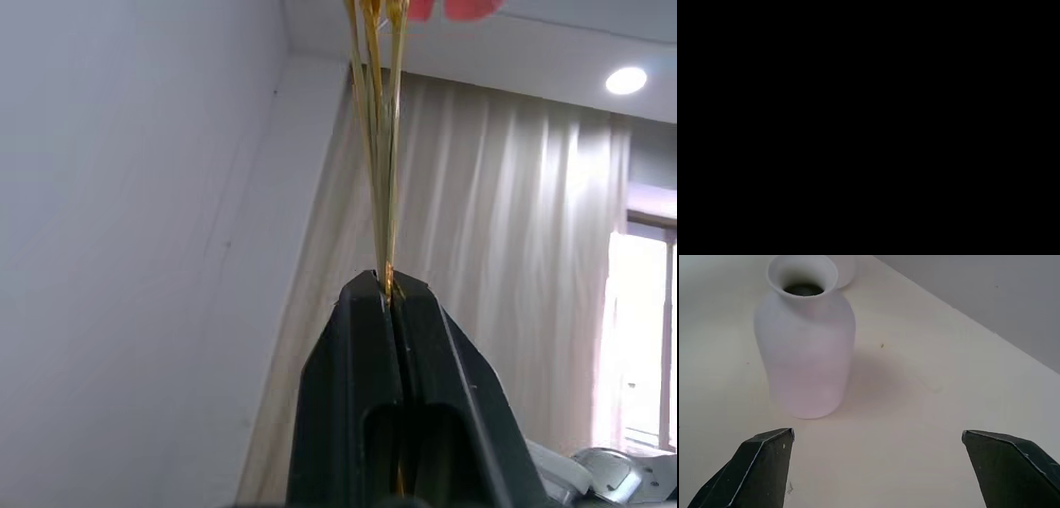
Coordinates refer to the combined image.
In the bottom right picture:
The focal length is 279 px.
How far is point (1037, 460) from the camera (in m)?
0.070
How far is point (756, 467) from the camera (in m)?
0.069
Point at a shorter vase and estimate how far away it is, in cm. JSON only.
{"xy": [806, 346], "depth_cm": 19.2}
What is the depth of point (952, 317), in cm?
40.7
